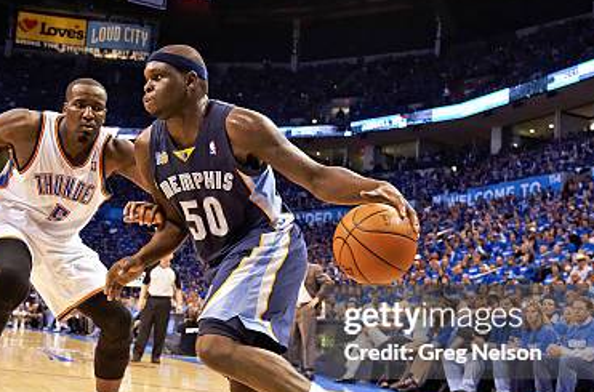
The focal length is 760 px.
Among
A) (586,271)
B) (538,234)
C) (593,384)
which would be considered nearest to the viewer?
(593,384)

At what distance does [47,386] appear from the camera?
6.90 meters

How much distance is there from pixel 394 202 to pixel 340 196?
0.20 metres

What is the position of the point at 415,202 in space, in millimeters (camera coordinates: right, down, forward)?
(4071, 232, 26712)

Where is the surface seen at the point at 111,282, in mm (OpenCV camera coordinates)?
(-848, 395, 3410)

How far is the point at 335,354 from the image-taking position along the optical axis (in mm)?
10689

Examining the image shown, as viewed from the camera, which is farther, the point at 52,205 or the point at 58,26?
the point at 58,26

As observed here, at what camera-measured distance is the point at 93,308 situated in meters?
4.05

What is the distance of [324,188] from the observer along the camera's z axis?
271 cm

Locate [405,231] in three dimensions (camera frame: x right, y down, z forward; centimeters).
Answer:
(41, 13, 290)

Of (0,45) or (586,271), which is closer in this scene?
(586,271)

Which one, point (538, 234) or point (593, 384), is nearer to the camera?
point (593, 384)

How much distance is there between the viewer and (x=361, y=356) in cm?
1024

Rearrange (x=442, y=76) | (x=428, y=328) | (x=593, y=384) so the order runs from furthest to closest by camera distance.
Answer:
(x=442, y=76), (x=428, y=328), (x=593, y=384)

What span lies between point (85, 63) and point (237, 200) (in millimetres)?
35797

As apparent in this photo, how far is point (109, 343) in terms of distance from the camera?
4.10 meters

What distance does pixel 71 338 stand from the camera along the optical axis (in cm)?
1751

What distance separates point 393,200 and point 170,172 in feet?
3.14

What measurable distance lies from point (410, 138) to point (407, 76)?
8.97ft

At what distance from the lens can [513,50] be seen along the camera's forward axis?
28821 millimetres

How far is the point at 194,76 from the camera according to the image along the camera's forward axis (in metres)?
3.05

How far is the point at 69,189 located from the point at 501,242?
1566cm

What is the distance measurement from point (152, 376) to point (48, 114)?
5430mm
